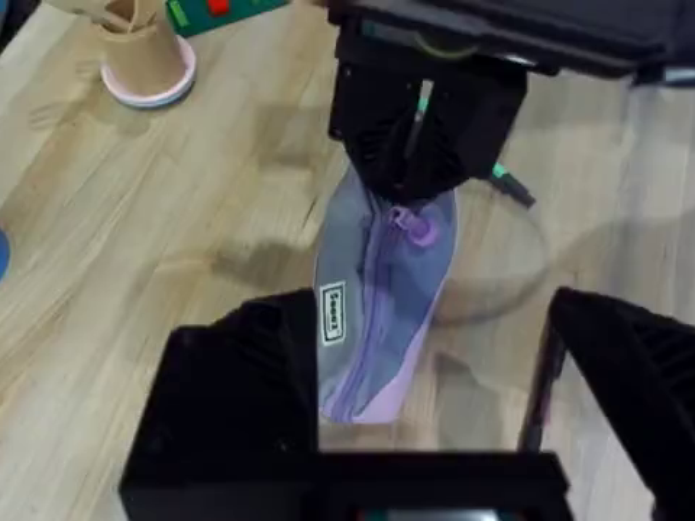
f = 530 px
Prompt: Say the depth of the surface at <112, 430>.
Response: 34.5 cm

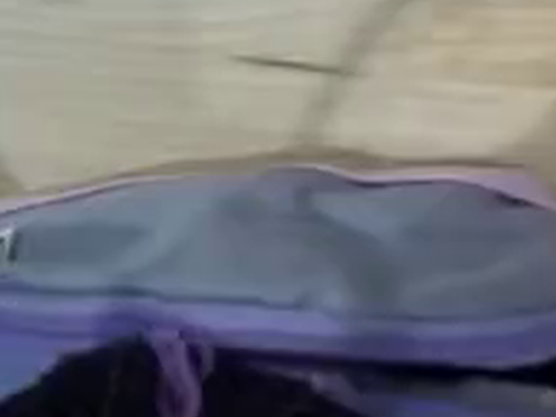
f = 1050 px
Prompt: Say the depth of the surface at <468, 409>.
Response: 21.3 cm

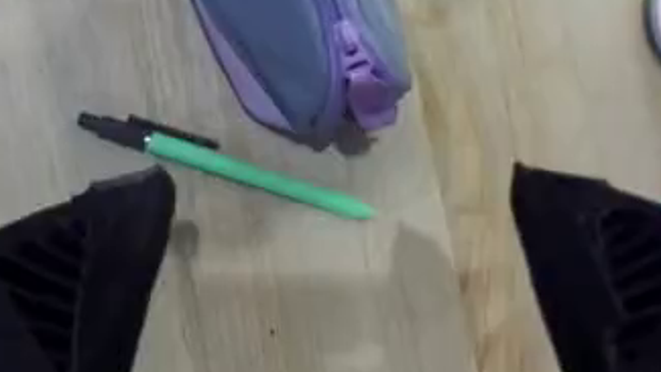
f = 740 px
Prompt: Say the depth of the surface at <285, 350>.
Response: 36.5 cm

